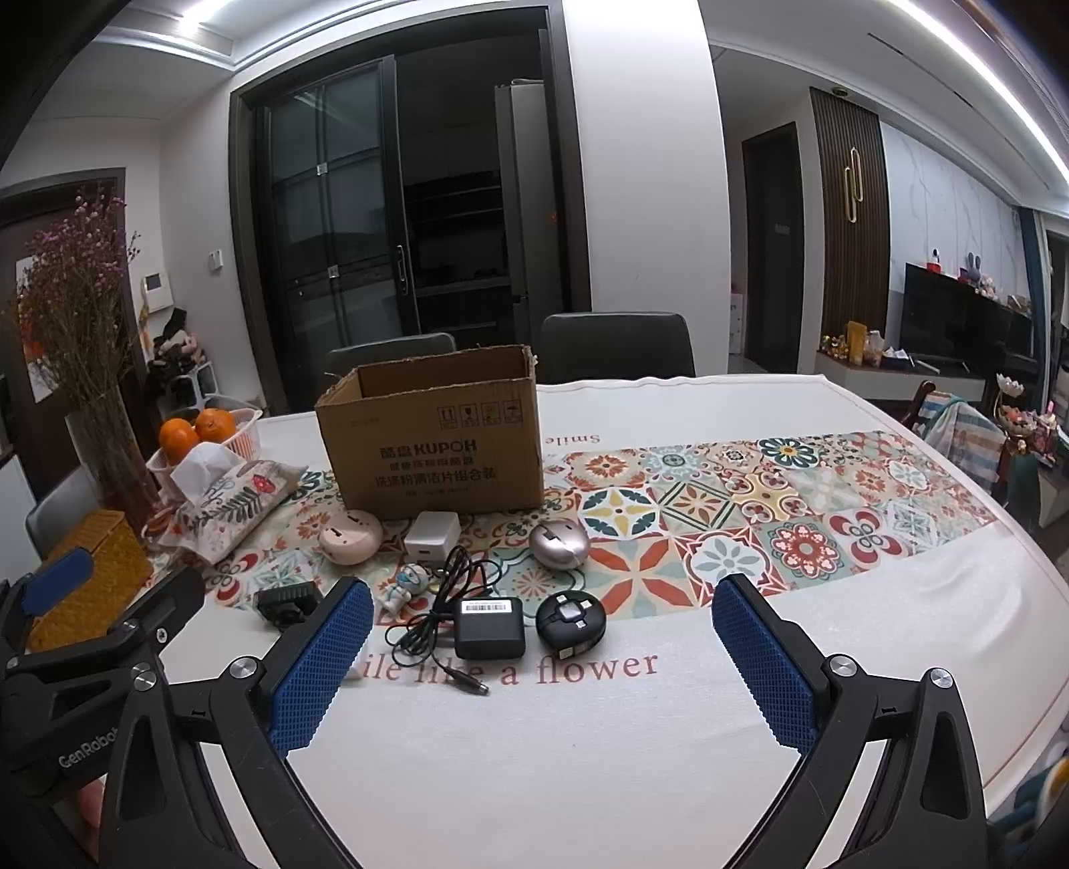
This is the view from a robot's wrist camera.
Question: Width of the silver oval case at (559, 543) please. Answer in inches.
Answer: 2.1 inches

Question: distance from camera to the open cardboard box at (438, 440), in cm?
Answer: 39.6 centimetres

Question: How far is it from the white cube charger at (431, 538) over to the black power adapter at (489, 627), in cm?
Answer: 13.4 centimetres

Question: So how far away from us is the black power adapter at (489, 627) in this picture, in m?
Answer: 0.276 metres

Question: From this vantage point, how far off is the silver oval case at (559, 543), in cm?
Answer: 35.2 centimetres

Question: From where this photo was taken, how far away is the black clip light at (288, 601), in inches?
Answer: 12.0 inches

